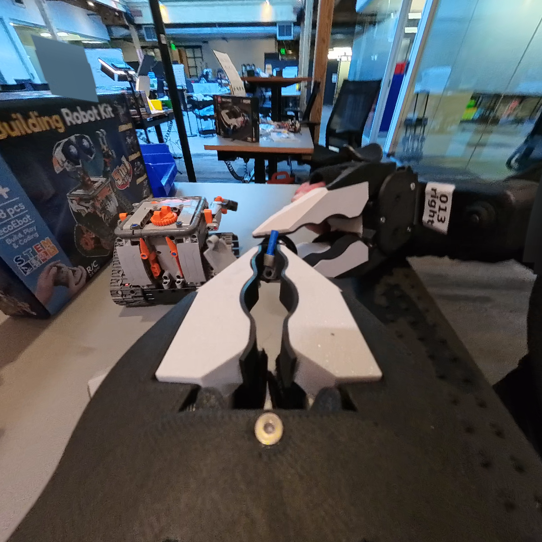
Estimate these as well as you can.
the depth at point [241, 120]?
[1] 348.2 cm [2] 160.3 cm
[2]
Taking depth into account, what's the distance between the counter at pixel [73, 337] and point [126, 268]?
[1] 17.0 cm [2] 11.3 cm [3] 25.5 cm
[2]
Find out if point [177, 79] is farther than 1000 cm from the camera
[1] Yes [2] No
[2]
